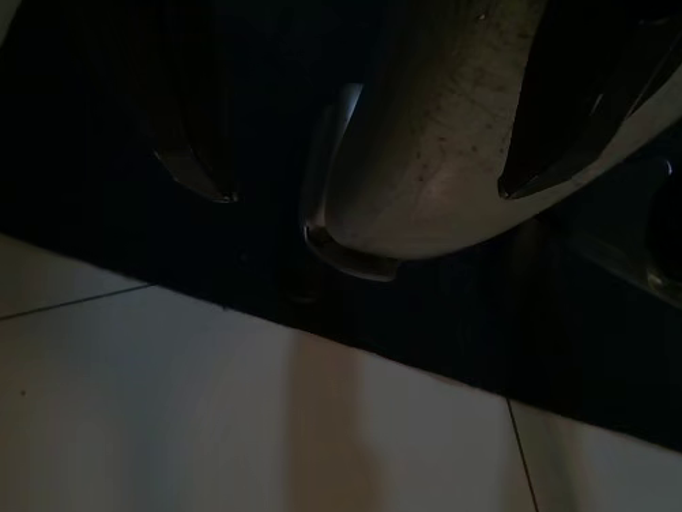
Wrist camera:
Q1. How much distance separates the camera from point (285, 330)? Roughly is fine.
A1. About 61 cm

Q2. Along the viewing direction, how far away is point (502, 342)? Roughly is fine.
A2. About 65 cm

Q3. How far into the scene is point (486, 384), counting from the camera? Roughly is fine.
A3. About 64 cm

